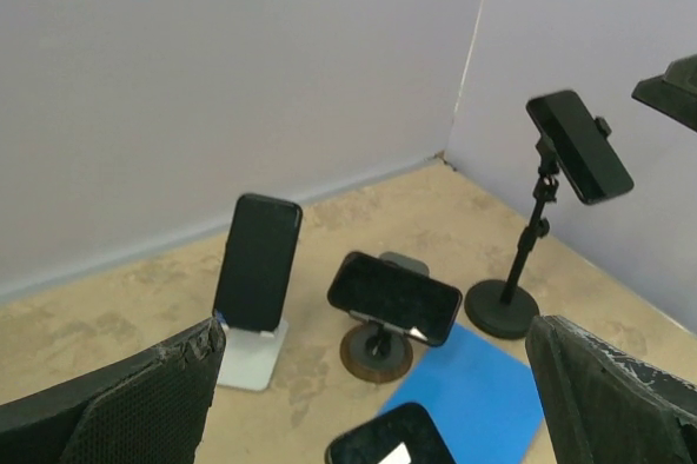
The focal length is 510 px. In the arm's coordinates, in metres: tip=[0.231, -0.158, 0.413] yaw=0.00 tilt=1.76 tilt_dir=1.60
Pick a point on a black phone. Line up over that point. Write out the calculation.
Black phone: pixel (260, 244)
Spot straight below the gripper: below the image
Gap right in the image ≈ -0.118 m
Gap up in the image ≈ 0.346 m
Image right, in the arm's axes = (cos(yaw), sin(yaw)) = (cos(0.00), sin(0.00)) = (1.000, 0.000)
Image up, in the arm's axes = (-sin(yaw), cos(yaw)) = (0.000, 1.000)
Move = gap right × image right + gap up × image up = -0.118 × (1.000, 0.000) + 0.346 × (0.000, 1.000) = (-0.118, 0.346) m
Goal = tip + move = (0.231, -0.158) + (-0.118, 0.346) = (0.113, 0.188) m
Length of the move = √((-0.118)² + 0.346²) = 0.366 m
Lined up already (within 0.02 m)? 0.366 ≥ 0.02, so no
